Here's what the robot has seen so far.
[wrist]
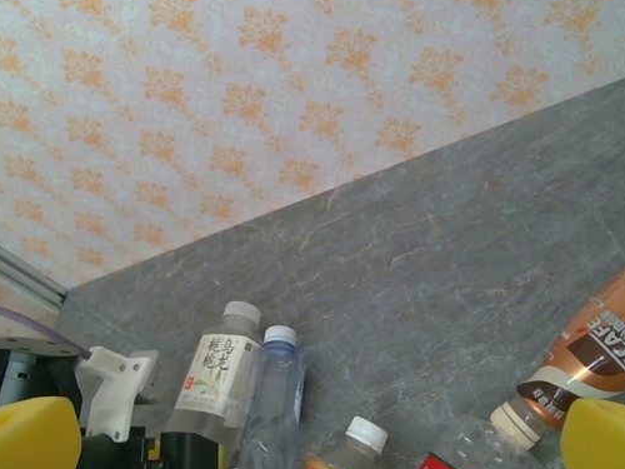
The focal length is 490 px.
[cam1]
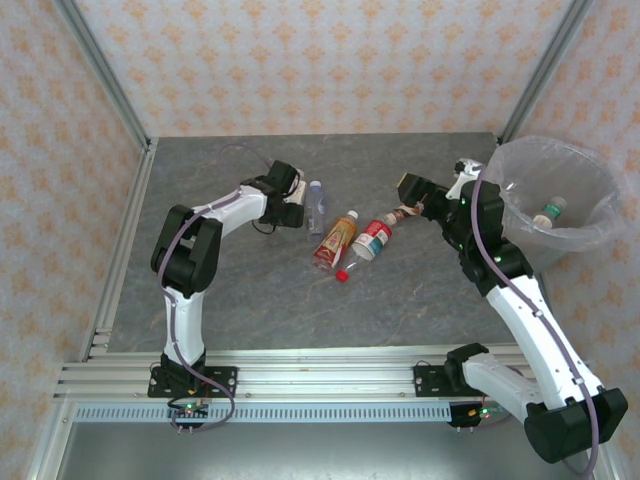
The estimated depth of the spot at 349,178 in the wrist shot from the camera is 65 centimetres.
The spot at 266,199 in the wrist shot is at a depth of 70 centimetres.
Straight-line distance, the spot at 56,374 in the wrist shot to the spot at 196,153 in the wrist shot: 38 centimetres.
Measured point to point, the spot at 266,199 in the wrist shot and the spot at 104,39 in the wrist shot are 28 centimetres apart.
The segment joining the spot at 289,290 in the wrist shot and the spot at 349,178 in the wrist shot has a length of 17 centimetres.
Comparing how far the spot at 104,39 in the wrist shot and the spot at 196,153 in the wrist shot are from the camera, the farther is the spot at 196,153 in the wrist shot.
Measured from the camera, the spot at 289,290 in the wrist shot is 58 centimetres away.
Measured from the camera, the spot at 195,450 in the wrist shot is 38 centimetres away.
